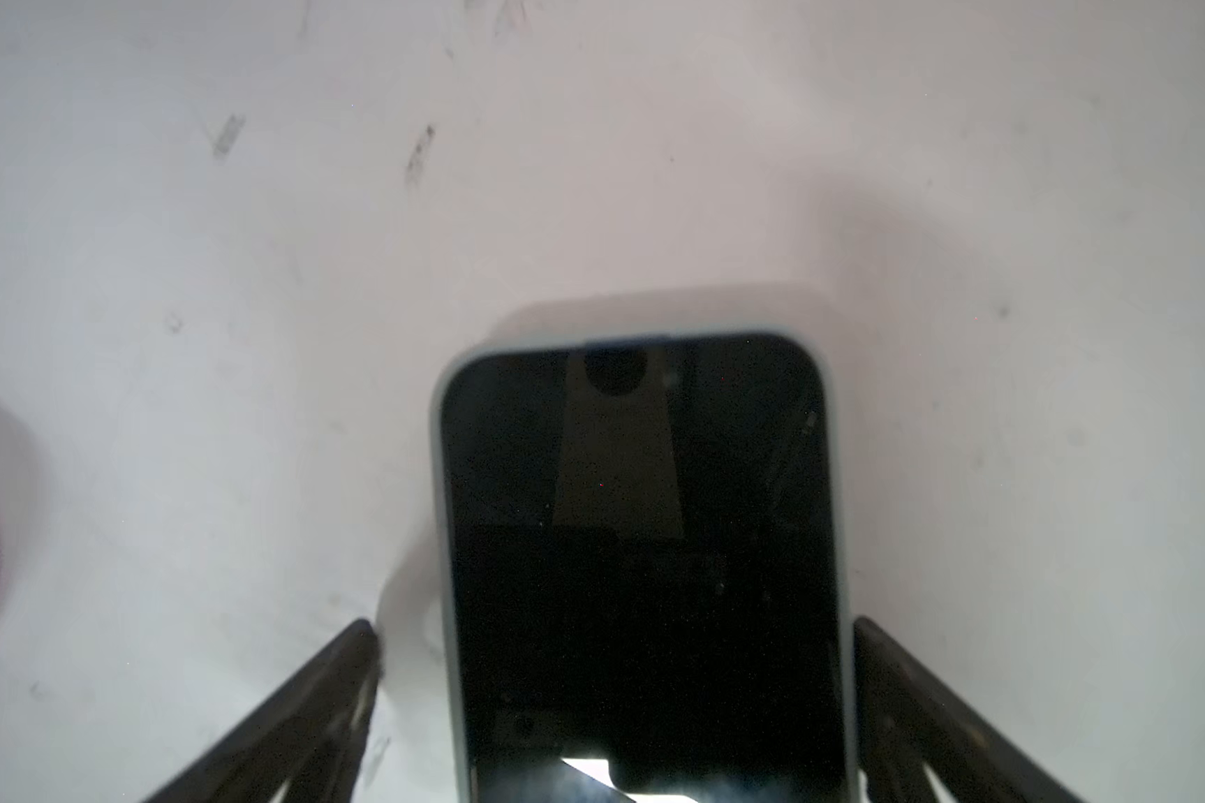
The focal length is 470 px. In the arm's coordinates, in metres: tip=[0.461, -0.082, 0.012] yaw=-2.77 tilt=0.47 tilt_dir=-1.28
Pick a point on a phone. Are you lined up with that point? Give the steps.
Phone: pixel (641, 547)
Spot straight below the gripper: (606, 641)
Gap right in the image ~ 0.006 m
Gap up in the image ~ 0.020 m
Image right, in the arm's axes = (cos(yaw), sin(yaw)) = (cos(-2.77), sin(-2.77)) = (-0.932, -0.363)
Image up, in the arm's axes = (-sin(yaw), cos(yaw)) = (0.363, -0.932)
Move = gap right * image right + gap up * image up = 0.006 * (-0.932, -0.363) + 0.020 * (0.363, -0.932) = (0.002, -0.021) m
Target = tip + move = (0.461, -0.082) + (0.002, -0.021) = (0.463, -0.103) m
Length of the move = sqrt(0.002**2 + (-0.021)**2) = 0.021 m
Lined up (within 0.02 m)? 0.021 >= 0.02, so no
